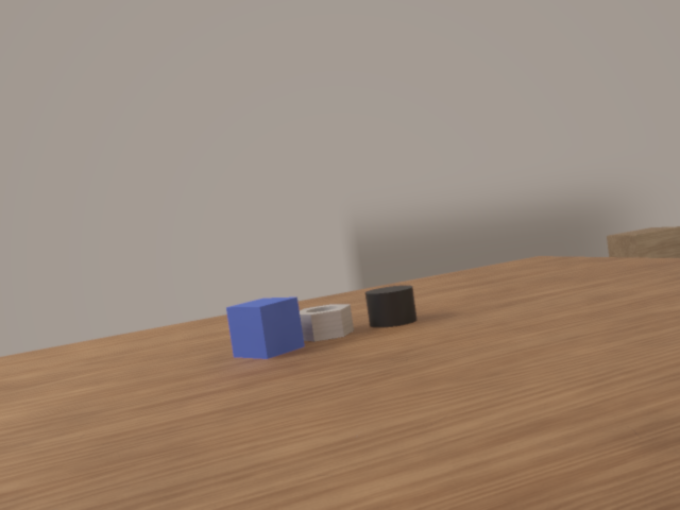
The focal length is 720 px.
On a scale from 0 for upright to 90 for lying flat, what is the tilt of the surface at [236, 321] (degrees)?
0
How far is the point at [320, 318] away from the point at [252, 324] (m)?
0.05
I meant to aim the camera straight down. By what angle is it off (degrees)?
86
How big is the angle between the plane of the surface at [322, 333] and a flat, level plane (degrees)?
90
